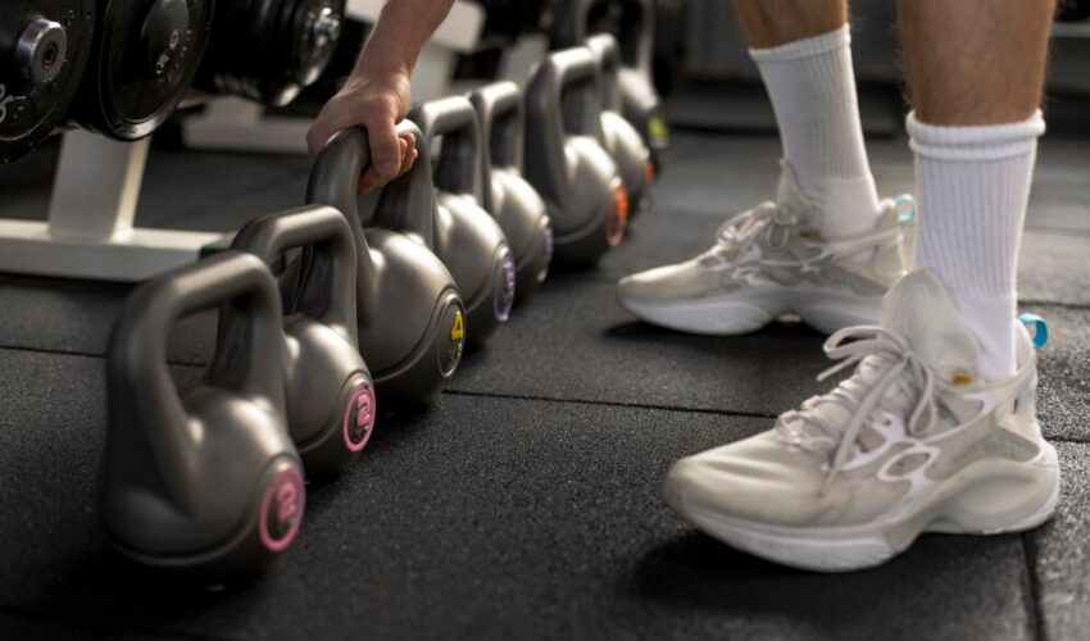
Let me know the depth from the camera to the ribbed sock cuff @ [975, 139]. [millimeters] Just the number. 1381
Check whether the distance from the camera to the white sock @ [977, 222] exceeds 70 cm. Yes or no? Yes.
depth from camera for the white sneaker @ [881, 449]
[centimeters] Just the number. 140.2
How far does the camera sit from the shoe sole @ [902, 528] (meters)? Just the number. 1.391
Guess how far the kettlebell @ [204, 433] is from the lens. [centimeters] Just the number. 129.0
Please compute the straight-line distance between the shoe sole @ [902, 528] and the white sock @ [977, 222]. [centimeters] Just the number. 22.8
